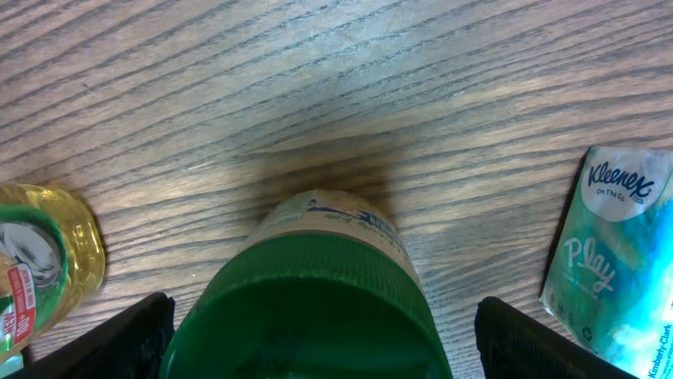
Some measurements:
[request] If I rotate the picture 270 degrees clockwise, is the gripper below or above the Kleenex tissue pack at 604,258?
A. above
B. below
[reply] B
[request] After a horizontal flip of this frame, like a selfie preview, where would the Kleenex tissue pack at 604,258 appear: left or right?
A. left
B. right
[reply] A
